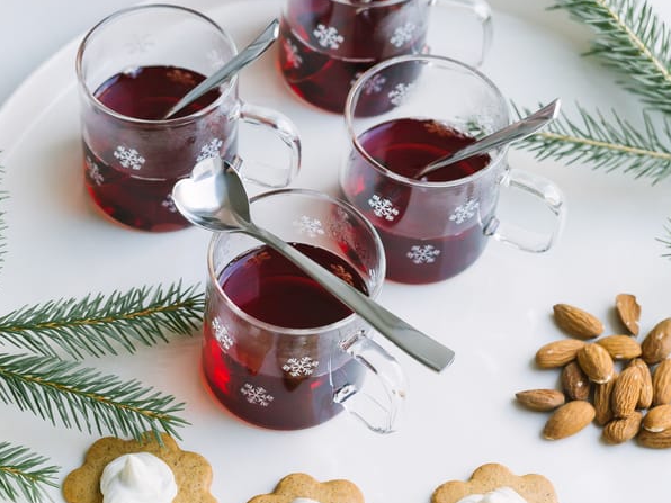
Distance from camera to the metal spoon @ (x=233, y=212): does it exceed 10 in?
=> yes
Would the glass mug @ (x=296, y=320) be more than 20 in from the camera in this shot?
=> yes
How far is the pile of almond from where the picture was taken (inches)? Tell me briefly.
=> About 31.8 in.
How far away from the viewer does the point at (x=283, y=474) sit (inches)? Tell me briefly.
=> Close to 30.5 in.
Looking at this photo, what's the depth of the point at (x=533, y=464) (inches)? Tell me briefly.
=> I'd say 31.0 in.
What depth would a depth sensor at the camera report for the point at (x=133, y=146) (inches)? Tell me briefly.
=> 32.0 in or so.
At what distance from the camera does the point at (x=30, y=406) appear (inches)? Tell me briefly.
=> Close to 30.3 in.
